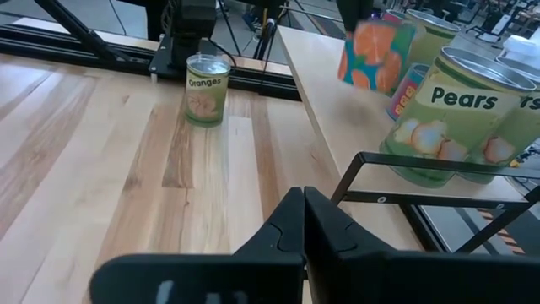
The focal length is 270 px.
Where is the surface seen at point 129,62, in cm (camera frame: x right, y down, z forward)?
(-27.8, -17.4, 52.4)

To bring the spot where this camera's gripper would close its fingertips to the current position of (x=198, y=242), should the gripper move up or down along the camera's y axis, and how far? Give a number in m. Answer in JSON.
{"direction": "down", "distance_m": 0.084}

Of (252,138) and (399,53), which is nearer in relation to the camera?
(399,53)

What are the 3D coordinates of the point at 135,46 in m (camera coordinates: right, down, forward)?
(-0.301, -0.230, 0.591)

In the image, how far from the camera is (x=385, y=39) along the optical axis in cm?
32.4

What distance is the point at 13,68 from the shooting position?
0.463 m

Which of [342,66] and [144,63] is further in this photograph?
[144,63]

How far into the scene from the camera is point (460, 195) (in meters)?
0.236

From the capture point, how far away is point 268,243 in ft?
0.201

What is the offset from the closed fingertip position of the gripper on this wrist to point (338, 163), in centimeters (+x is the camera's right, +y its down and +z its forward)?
(4.5, -0.9, 12.4)

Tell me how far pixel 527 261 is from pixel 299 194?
0.065 metres

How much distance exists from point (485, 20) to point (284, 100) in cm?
586.0

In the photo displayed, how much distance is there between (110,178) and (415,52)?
1.348 feet

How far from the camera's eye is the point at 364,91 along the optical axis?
36.4 centimetres

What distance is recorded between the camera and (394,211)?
42.1cm

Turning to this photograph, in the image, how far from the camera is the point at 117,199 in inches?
12.67

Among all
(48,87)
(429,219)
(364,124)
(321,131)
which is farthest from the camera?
(48,87)

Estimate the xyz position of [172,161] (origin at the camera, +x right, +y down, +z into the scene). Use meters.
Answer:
(-0.144, 0.014, 0.389)

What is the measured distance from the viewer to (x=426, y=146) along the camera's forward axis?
0.707 ft

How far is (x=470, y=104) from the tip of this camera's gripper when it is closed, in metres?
0.158

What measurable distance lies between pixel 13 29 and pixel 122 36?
187mm

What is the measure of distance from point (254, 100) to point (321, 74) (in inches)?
8.97

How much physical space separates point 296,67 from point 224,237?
0.239 meters

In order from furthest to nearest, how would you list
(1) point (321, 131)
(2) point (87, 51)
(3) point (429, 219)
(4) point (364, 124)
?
(2) point (87, 51) → (3) point (429, 219) → (4) point (364, 124) → (1) point (321, 131)

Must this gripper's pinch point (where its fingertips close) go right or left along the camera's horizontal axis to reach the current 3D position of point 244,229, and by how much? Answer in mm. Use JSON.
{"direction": "left", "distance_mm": 46}

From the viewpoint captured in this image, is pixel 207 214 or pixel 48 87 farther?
pixel 48 87

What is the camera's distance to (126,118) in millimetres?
434
